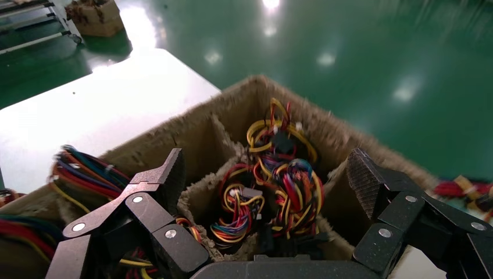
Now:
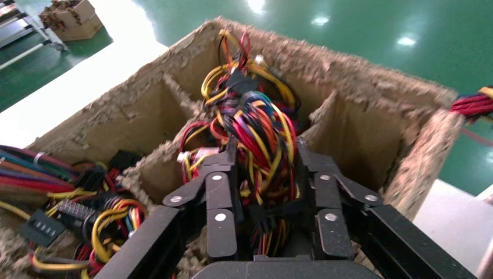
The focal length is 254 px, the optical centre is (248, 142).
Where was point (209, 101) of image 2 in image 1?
[254, 150]
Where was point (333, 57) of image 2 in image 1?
[353, 132]
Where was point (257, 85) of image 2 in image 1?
[293, 144]
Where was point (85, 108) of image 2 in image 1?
[149, 133]
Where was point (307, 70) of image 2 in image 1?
[330, 136]
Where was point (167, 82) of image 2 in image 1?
[215, 122]
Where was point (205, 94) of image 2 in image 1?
[251, 143]
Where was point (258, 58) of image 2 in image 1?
[298, 125]
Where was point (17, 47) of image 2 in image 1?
[35, 32]
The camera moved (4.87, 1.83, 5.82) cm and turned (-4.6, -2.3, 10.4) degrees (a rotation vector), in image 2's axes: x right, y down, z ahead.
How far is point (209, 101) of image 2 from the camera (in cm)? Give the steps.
Match in image 1: (254, 150)
Lens distortion: small
Without the rotation = (254, 150) rotated by (4.6, 2.3, -10.4) degrees = (264, 128)
Disparity in x = 264 − 209 = 55 px
Pixels from centre = 264 − 248 = 16 px
Depth = (focal length × move right − pixels from centre × move ahead) / disparity = (254 × 4.87 − 16 × 5.82) / 55 = (1236.98 − 93.12) / 55 = 1143.86 / 55 = 20.8 cm
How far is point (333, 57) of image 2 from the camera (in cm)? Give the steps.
Match in image 1: (353, 132)
Lens distortion: small
Without the rotation = (353, 132) rotated by (4.6, 2.3, -10.4) degrees = (361, 91)
Disparity in y = 91 − 57 = 34 px
Pixels from centre = 91 − 142 = -51 px
Depth = (focal length × move down − pixels from centre × move ahead) / disparity = (254 × 1.83 − (-51) × 5.82) / 34 = (464.82 − (-296.82)) / 34 = 761.64 / 34 = 22.4 cm
